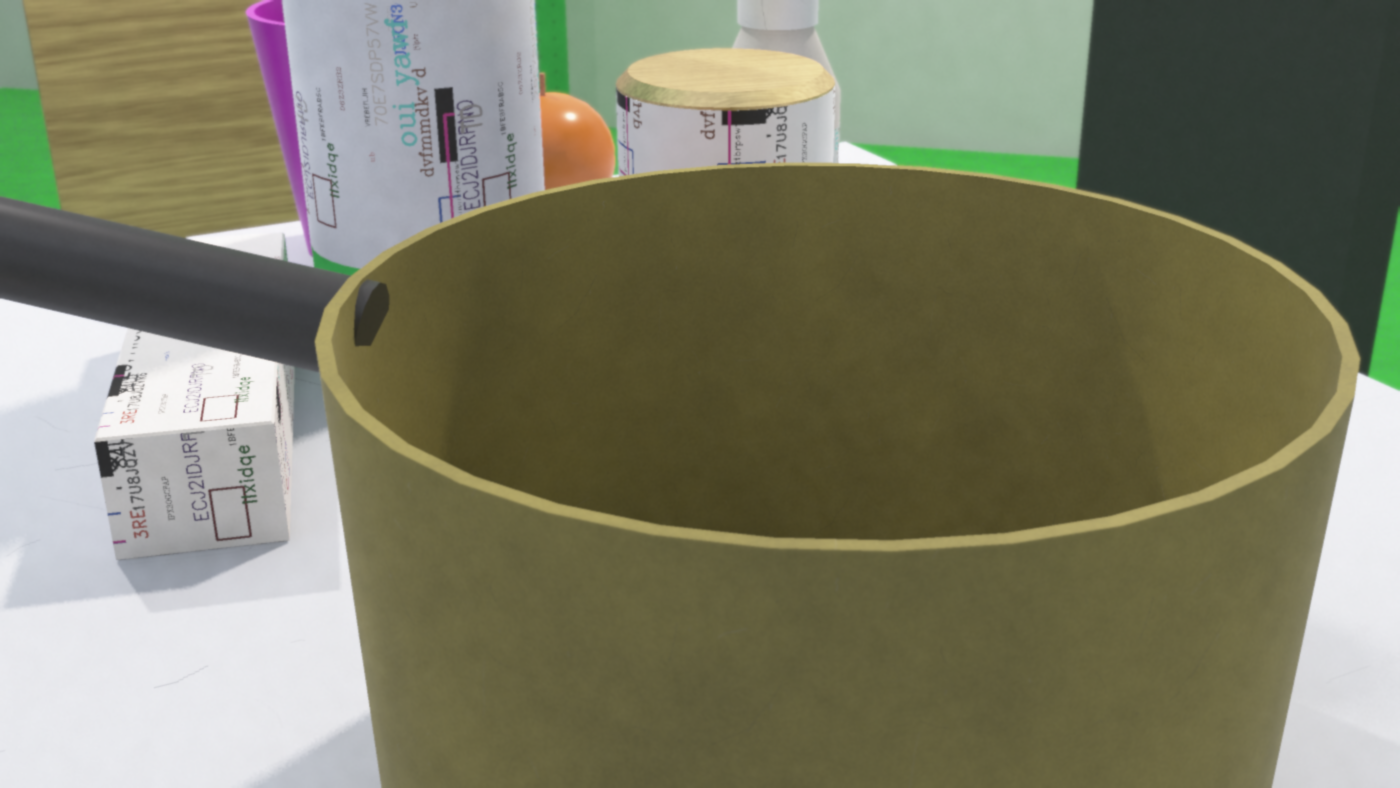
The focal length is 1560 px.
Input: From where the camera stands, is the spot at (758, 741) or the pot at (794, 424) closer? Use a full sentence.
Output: Between the spot at (758, 741) and the pot at (794, 424), the one closer to the camera is the spot at (758, 741).
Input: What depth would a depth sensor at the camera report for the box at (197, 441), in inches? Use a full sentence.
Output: From the viewpoint of this photo, the box at (197, 441) is 17.2 inches away.
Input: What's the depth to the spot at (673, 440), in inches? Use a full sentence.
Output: Relative to the camera, the spot at (673, 440) sits at a depth of 16.7 inches.
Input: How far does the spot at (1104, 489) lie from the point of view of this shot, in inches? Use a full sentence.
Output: The spot at (1104, 489) has a depth from the camera of 15.5 inches.
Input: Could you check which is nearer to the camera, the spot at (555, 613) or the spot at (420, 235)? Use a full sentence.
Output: Of the two, the spot at (555, 613) and the spot at (420, 235), the one nearest the camera is the spot at (555, 613).
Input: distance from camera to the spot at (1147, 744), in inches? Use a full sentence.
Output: From the look of it, the spot at (1147, 744) is 9.9 inches from the camera.
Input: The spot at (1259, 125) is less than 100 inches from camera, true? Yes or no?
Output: Yes
